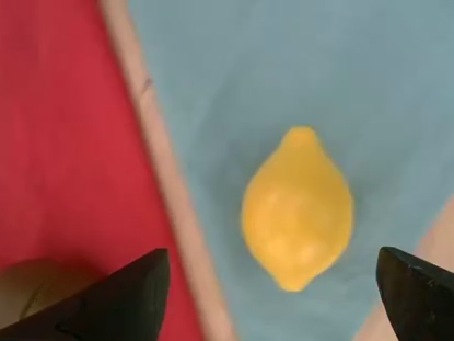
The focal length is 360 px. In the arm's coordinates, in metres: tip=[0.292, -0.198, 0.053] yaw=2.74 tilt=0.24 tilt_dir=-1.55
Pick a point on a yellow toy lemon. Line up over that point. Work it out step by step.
Yellow toy lemon: at (298, 208)
Where the gripper would land: (265, 245)
Error right in the image ≈ 0.012 m
Error up in the image ≈ 0.014 m
Image right, in the arm's axes = (cos(yaw), sin(yaw)) = (cos(2.74), sin(2.74)) = (-0.920, 0.391)
Image up, in the arm's axes = (-sin(yaw), cos(yaw)) = (-0.391, -0.920)
Move = error right × image right + error up × image up = 0.012 × (-0.920, 0.391) + 0.014 × (-0.391, -0.920) = (-0.017, -0.008) m
Goal = tip + move = (0.292, -0.198) + (-0.017, -0.008) = (0.275, -0.206) m
Length of the move = √((-0.017)² + (-0.008)²) = 0.019 m
Lined up before moving (within 0.02 m)? 0.019 < 0.02, so yes
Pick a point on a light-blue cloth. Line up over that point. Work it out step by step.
Light-blue cloth: at (393, 99)
Where the gripper would land: (265, 245)
Error right in the image ≈ 0.052 m
Error up in the image ≈ 0.056 m
Image right, in the arm's axes = (cos(yaw), sin(yaw)) = (cos(2.74), sin(2.74)) = (-0.920, 0.391)
Image up, in the arm's axes = (-sin(yaw), cos(yaw)) = (-0.391, -0.920)
Move = error right × image right + error up × image up = 0.052 × (-0.920, 0.391) + 0.056 × (-0.391, -0.920) = (-0.070, -0.031) m
Goal = tip + move = (0.292, -0.198) + (-0.070, -0.031) = (0.222, -0.229) m
Length of the move = √((-0.070)² + (-0.031)²) = 0.077 m
Lined up before moving (within 0.02 m)? 0.077 ≥ 0.02, so no
